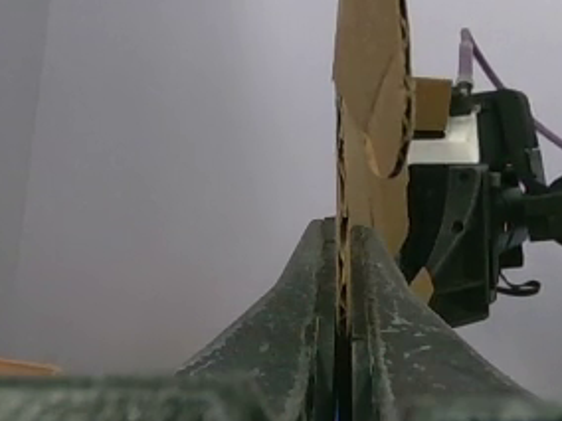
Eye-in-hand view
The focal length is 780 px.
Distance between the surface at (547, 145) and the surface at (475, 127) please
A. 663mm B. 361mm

B

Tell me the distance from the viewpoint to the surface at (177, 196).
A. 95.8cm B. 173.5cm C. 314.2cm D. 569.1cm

A

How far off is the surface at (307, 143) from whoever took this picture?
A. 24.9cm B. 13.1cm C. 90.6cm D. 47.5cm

C

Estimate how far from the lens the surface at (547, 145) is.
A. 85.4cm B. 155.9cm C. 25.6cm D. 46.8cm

A

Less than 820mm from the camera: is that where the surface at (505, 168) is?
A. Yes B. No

A

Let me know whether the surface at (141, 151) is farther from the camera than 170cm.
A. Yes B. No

B

